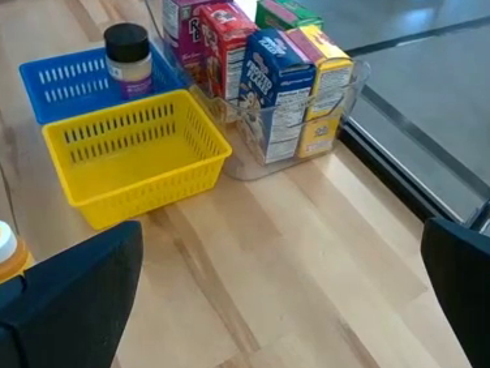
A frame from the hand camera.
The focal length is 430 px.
Image-frame direction for moving the yellow tray located at (x=141, y=152) into line with the gripper: left or right? Answer: right
Is the jar too far for the gripper's fingertips, given they can travel 30 centimeters at most? True or false? Answer: true
Along the gripper's pointing axis, does a displacement of 71 centimeters leave the fingertips short of the plane level with the yellow tray located at (x=141, y=152)? True or false? Answer: false
To get to the jar, what vertical direction in the photo does the yellow tray located at (x=141, y=152) need to move in? Answer: up
